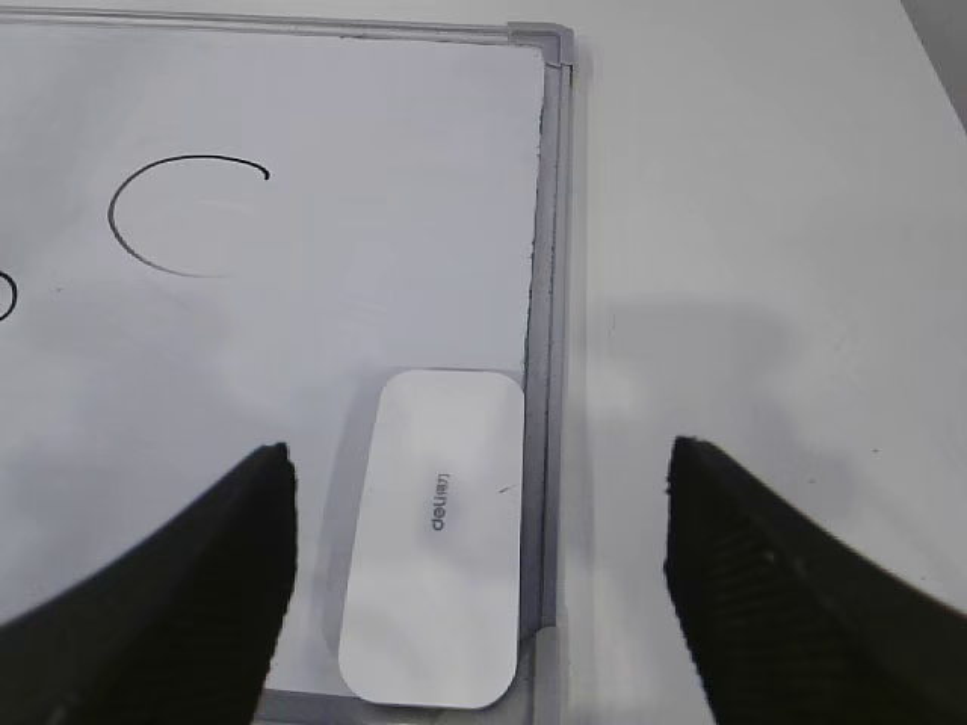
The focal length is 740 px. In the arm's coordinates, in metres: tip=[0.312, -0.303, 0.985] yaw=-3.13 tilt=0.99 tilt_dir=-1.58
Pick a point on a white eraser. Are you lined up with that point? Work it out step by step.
White eraser: pixel (435, 535)
Where the gripper would land if it went straight down: (459, 655)
Offset right in the image: about -0.009 m
Offset up in the image: about 0.040 m
Image right, in the arm's axes = (cos(yaw), sin(yaw)) = (cos(-3.13), sin(-3.13)) = (-1.000, -0.012)
Image up, in the arm's axes = (-sin(yaw), cos(yaw)) = (0.012, -1.000)
Move = offset right * image right + offset up * image up = -0.009 * (-1.000, -0.012) + 0.040 * (0.012, -1.000) = (0.009, -0.040) m
Target = tip + move = (0.312, -0.303) + (0.009, -0.040) = (0.321, -0.343) m
Length of the move = sqrt(0.009^2 + (-0.040)^2) = 0.041 m
Lined up (within 0.02 m)? 0.041 >= 0.02, so no
